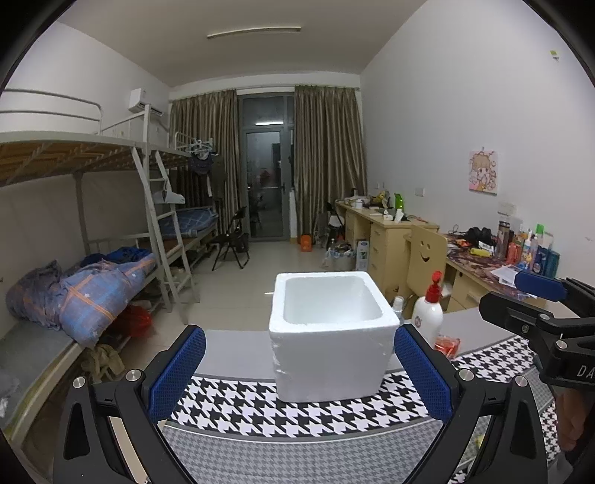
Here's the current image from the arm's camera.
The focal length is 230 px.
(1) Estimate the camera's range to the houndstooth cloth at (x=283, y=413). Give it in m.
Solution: 0.308 meters
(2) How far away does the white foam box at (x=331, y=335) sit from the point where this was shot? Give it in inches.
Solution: 10.8 inches
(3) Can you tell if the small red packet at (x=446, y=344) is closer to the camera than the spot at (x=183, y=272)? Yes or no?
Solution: Yes
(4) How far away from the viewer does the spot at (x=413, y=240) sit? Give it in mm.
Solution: 1287 millimeters
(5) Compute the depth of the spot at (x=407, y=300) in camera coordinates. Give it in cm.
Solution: 147.0 centimeters
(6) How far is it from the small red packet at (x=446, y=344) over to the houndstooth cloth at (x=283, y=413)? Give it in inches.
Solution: 14.2 inches
